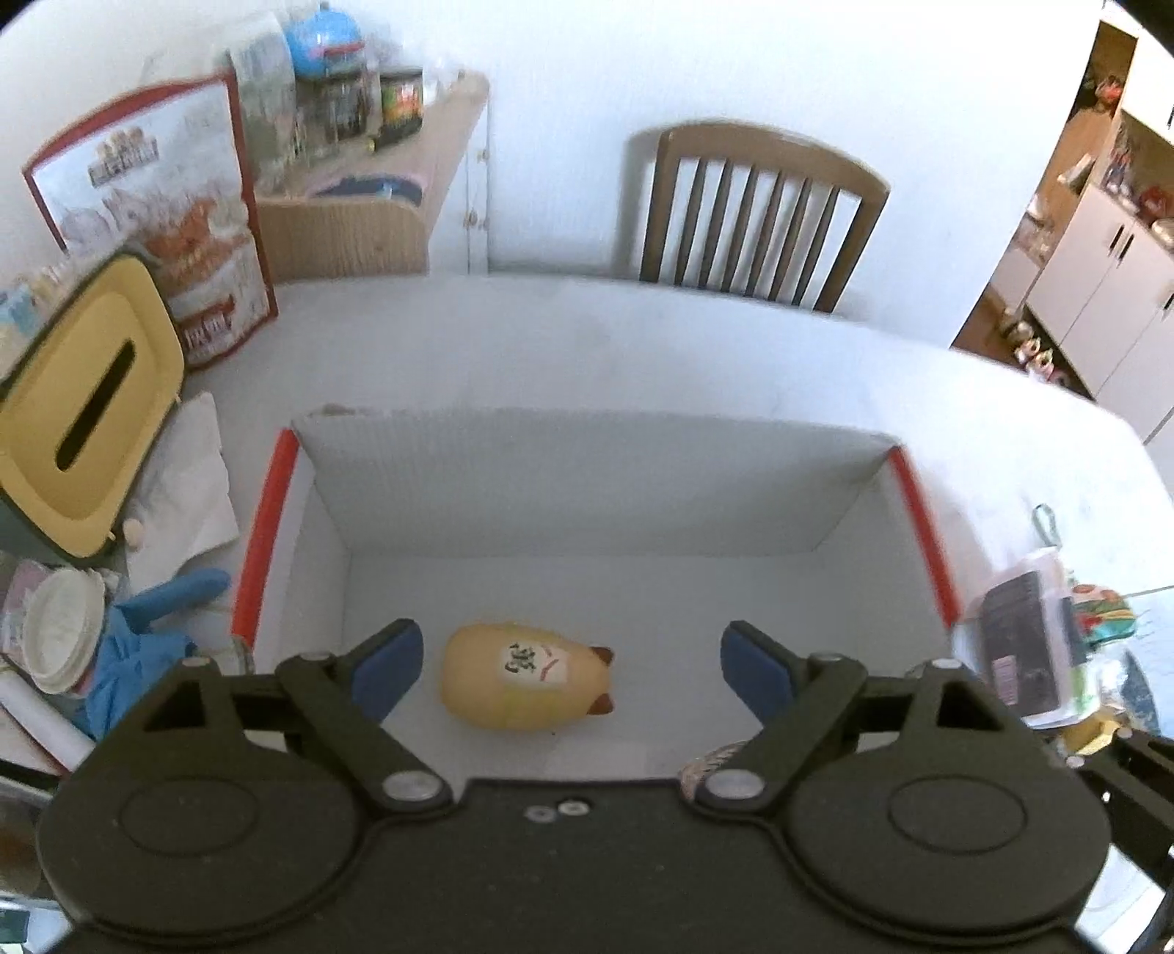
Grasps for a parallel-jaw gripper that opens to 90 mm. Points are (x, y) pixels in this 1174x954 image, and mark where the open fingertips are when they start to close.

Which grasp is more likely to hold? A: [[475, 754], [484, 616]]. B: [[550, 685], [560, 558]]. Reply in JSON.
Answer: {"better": "A", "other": "finger_hits_object"}

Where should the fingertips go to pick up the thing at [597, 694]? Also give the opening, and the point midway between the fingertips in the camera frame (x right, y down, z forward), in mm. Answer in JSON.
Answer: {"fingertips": [[522, 754], [535, 622]], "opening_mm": 65, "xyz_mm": [-22, 85, 242]}

